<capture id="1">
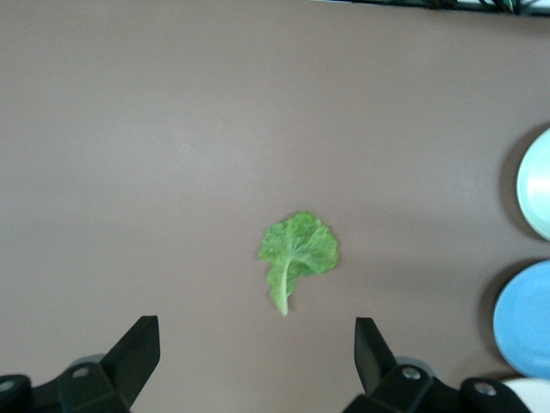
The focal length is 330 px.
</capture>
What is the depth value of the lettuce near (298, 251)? Approximately 555 millimeters
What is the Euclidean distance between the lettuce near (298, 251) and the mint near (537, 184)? Approximately 393 millimeters
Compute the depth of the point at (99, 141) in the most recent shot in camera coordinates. Approximately 584 millimeters
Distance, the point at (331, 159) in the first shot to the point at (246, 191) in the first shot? Approximately 154 millimeters
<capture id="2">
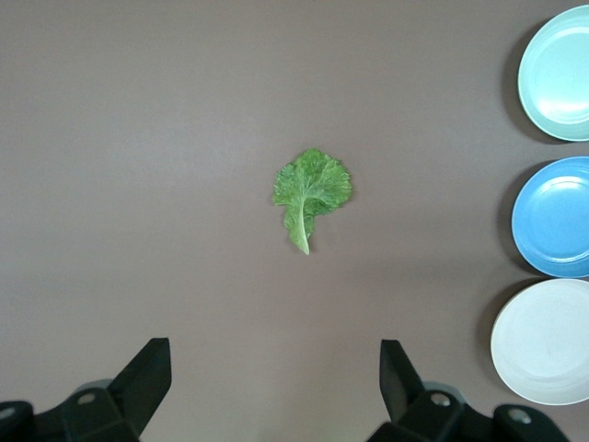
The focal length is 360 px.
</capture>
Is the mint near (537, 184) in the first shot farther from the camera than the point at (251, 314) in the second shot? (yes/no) No
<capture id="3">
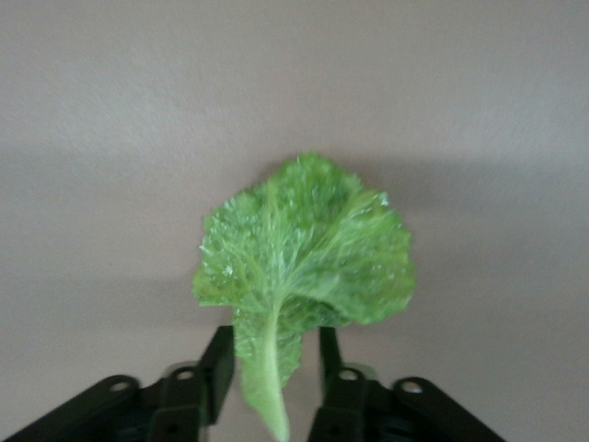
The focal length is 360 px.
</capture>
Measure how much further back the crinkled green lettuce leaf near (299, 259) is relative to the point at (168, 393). Approximately 95 millimeters
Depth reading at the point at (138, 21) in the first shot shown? Approximately 564 millimeters
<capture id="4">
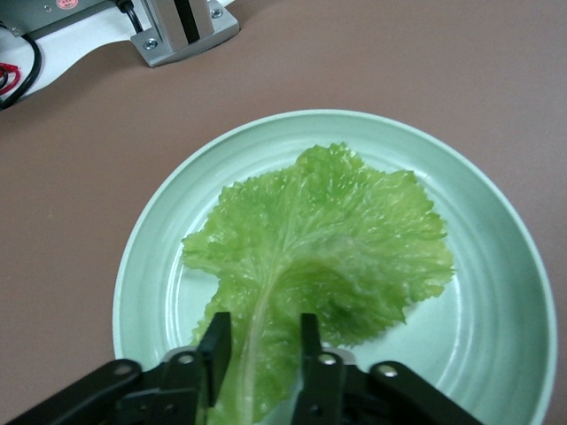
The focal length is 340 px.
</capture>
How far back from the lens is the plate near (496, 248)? Approximately 172 millimeters
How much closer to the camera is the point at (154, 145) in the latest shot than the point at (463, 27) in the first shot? 294 millimeters
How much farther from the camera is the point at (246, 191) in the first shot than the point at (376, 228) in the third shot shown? 374 millimeters
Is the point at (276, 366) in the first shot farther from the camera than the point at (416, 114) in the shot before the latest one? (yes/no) Yes
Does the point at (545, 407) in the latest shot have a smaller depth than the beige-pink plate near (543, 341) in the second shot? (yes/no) Yes
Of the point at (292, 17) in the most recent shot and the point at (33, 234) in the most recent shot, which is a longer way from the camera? The point at (292, 17) in the most recent shot
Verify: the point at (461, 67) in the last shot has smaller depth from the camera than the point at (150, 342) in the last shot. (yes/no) No
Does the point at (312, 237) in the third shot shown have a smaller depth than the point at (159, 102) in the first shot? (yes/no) Yes
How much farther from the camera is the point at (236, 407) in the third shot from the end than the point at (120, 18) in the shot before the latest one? 473 millimeters
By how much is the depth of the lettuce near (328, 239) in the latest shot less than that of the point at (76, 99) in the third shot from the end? 447 millimeters
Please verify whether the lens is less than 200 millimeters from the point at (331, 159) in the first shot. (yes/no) No
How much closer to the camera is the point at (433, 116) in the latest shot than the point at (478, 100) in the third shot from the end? 346 millimeters
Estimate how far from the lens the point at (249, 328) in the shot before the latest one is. Approximately 216 millimeters
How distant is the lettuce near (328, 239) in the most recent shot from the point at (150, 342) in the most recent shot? Approximately 95 millimeters
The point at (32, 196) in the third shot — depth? Approximately 215 millimeters
